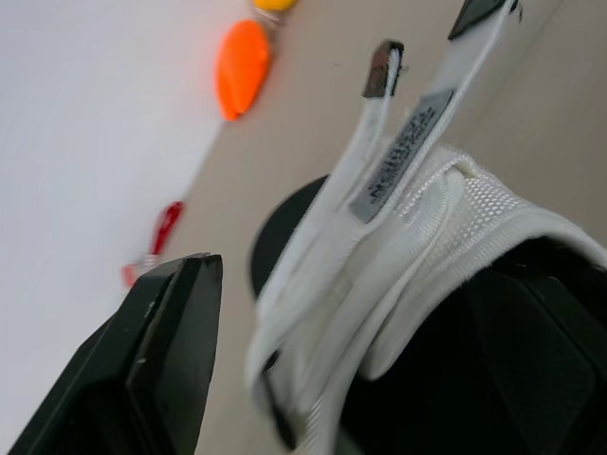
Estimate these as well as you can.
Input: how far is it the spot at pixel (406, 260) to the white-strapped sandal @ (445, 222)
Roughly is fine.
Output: 15 mm.
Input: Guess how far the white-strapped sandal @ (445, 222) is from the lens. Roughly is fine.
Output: 100 mm.
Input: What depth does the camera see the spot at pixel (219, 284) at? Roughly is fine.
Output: 95 mm.
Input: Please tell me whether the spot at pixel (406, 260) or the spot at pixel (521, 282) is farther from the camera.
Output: The spot at pixel (406, 260).
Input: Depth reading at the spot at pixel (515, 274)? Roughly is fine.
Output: 77 mm.
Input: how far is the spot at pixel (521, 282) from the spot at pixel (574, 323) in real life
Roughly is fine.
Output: 12 mm.
